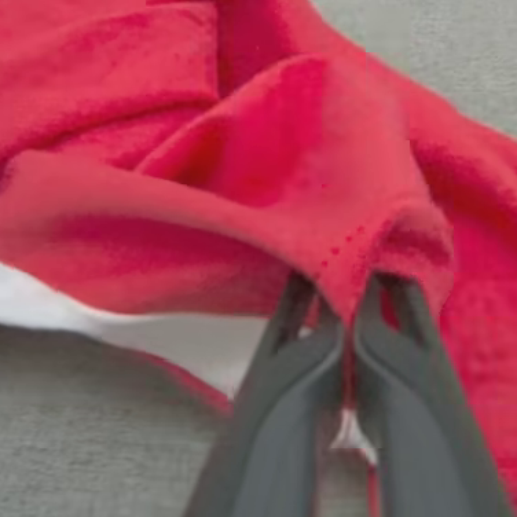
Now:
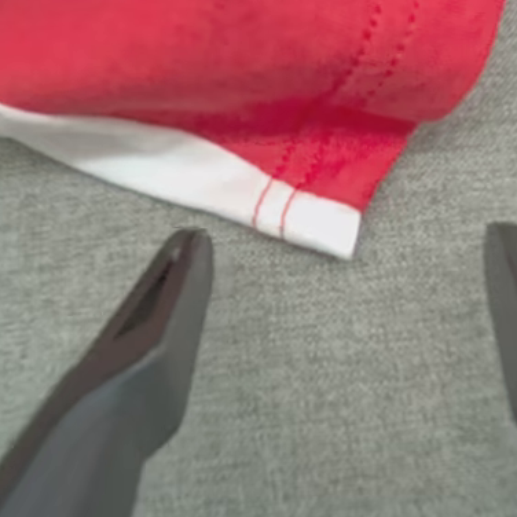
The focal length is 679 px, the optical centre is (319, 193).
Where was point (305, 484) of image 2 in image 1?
out of view
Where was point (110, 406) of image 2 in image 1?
on the gripper
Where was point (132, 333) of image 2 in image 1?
on the gripper
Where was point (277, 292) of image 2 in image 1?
out of view
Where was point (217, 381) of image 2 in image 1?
out of view
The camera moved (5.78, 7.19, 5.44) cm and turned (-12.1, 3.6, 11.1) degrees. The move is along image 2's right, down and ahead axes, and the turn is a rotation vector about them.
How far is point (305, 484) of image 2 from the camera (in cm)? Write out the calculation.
Same point in image 1: out of view, so can't triangulate
Estimated depth ≈ 10.1 cm
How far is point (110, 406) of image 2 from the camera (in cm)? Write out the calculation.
Same point in image 1: it moves with the camera, so can't triangulate
Estimated depth ≈ 7.4 cm
